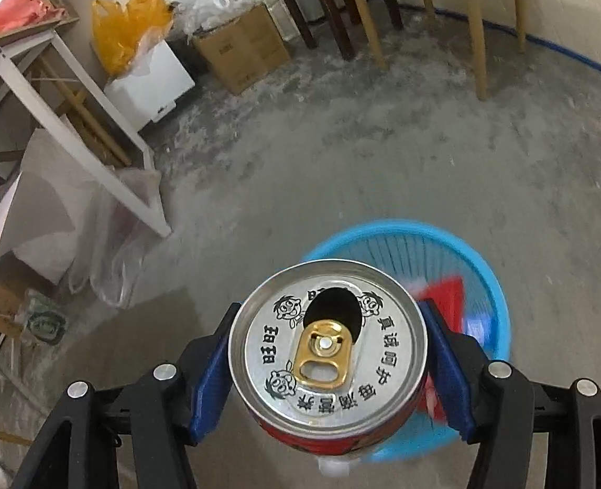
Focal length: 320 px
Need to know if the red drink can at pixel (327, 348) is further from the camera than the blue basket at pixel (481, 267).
no
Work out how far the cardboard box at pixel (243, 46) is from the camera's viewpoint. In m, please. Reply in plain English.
Depth: 1.059 metres.
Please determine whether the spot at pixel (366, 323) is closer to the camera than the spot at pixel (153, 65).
yes
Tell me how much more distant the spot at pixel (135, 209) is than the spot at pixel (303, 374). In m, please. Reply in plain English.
Around 0.708 metres, I think.
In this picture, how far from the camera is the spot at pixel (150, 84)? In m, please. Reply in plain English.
Somewhere near 1.218 metres.
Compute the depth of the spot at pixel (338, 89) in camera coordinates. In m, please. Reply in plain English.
Looks like 0.921 metres.
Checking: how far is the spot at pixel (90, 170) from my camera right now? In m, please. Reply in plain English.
Its depth is about 0.655 metres.
